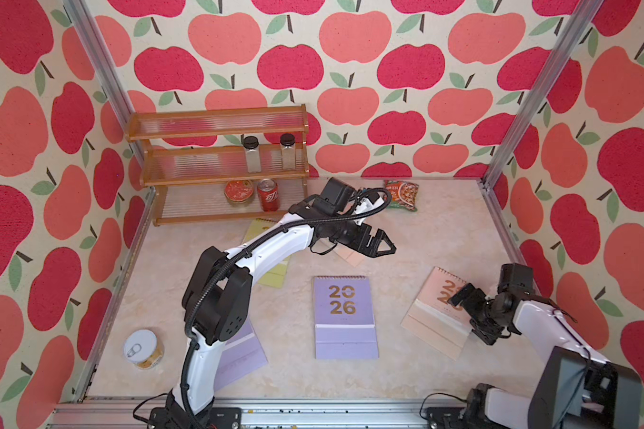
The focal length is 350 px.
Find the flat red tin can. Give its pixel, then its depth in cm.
(238, 192), 112.8 cm
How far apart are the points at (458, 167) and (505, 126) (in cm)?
19.6
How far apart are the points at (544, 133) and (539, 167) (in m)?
0.095
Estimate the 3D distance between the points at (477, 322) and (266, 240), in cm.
54.1
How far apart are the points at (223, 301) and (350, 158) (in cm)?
80.2
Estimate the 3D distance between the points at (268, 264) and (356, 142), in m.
0.702
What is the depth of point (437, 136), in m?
1.142
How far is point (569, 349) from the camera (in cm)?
46.6
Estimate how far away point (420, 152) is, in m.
1.172
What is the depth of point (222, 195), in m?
1.149
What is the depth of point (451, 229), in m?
1.097
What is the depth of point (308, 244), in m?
0.667
